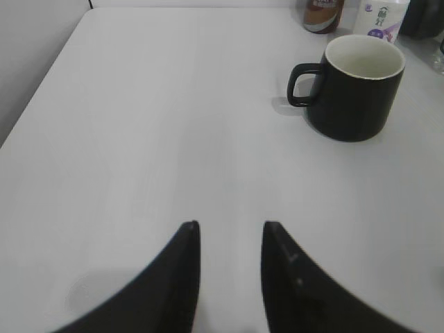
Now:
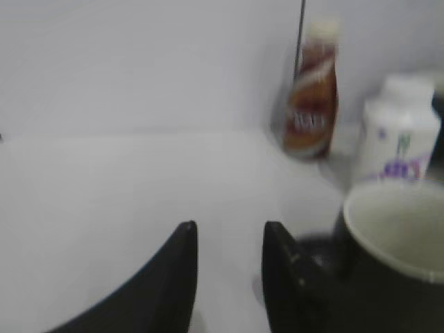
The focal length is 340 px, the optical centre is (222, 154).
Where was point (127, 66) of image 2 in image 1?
out of view
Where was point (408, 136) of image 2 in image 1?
[385, 9]
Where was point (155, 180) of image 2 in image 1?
[209, 44]
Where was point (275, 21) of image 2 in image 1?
out of view
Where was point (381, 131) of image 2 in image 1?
[368, 5]
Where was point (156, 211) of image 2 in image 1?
[212, 62]
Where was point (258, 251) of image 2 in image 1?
[277, 85]
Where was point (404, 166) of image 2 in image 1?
[381, 32]
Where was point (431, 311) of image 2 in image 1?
[359, 91]
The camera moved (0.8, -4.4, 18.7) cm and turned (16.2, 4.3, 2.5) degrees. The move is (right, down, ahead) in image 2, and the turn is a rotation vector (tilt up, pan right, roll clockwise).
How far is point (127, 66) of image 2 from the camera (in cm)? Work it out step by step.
Same point in image 1: out of view, so can't triangulate
Depth by eye ≈ 42.1 cm
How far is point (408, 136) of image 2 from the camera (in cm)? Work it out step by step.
Same point in image 1: (385, 9)
Lens distortion: small
Without the rotation = (385, 9) rotated by (-16.2, -4.3, -2.5) degrees = (340, 110)
Disparity in x = 340 − 408 = -68 px
Pixels from centre = 340 − 222 = 118 px
Depth = (focal length × move right − pixels from centre × move ahead) ÷ disparity = (340 × 0.8 − 118 × 18.7) ÷ (-68) = (272 − 2206.6) ÷ (-68) = -1934.6 ÷ (-68) = 28.4 cm
